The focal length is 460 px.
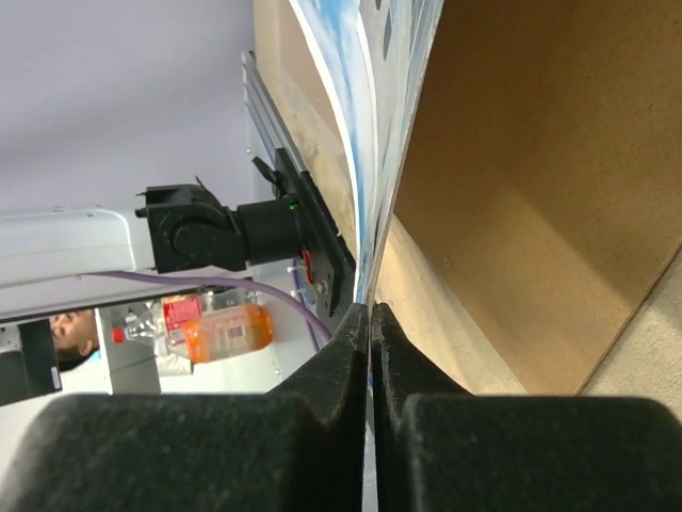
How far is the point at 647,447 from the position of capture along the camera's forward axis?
0.030 metres

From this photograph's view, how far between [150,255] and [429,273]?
26.7 cm

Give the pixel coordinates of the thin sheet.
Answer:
(375,128)

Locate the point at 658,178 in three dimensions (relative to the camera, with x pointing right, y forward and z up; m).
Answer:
(0.085, 0.117, 0.021)

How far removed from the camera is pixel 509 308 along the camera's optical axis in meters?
0.190

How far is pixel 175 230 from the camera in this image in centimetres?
41.1

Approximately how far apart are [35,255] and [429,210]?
32.8 cm

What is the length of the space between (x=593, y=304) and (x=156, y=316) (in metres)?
0.991

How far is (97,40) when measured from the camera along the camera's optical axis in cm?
57.3

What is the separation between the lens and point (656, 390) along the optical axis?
131 millimetres

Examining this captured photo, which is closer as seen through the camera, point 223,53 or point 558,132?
point 558,132

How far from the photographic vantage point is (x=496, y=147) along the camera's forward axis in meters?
0.179

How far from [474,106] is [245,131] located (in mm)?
585

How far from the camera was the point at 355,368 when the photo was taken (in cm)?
9.0

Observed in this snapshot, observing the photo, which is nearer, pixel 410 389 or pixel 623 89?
pixel 410 389

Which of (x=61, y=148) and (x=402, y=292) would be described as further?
(x=61, y=148)

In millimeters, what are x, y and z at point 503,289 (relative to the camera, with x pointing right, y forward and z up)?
(69, 192, -14)

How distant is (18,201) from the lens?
685 millimetres
